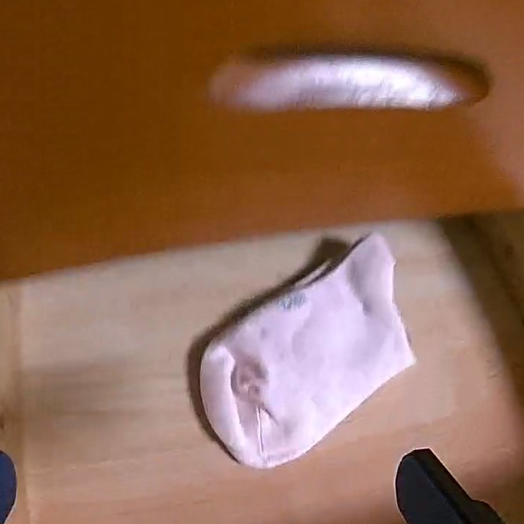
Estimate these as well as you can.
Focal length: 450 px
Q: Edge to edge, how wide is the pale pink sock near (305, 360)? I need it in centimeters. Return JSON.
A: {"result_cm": 8.3}
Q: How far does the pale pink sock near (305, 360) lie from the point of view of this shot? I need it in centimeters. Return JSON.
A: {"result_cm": 24.9}
